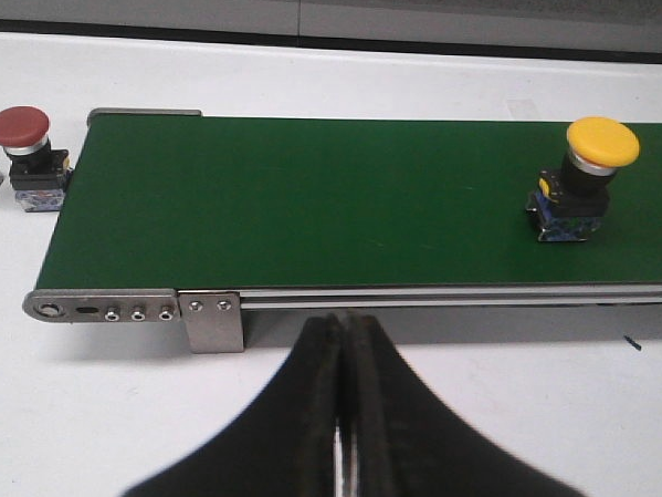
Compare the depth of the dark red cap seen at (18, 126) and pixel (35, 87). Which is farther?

pixel (35, 87)

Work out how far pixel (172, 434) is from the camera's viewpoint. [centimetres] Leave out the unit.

32.6

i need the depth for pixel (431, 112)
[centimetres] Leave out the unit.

52.8

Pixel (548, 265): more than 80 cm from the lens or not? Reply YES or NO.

NO

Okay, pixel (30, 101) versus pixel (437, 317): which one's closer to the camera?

pixel (437, 317)

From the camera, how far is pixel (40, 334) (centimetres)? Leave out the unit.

35.9

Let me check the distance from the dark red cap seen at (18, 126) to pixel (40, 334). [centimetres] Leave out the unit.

13.9

